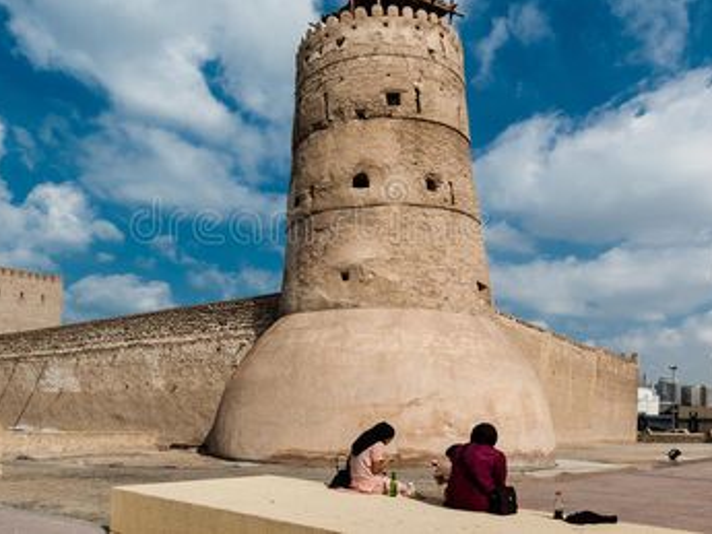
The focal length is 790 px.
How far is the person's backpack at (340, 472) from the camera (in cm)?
789.6
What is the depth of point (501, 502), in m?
6.457
